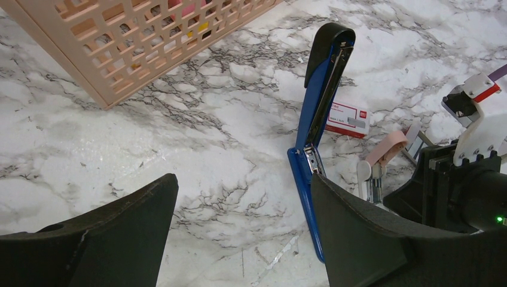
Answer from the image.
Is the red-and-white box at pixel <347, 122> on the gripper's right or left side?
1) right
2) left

1

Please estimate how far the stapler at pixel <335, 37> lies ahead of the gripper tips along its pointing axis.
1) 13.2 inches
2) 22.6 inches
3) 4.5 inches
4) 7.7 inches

3

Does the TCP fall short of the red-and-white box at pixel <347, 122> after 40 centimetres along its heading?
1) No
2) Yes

1

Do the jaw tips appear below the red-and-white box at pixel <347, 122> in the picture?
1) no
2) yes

2

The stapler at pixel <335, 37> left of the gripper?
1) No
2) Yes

1

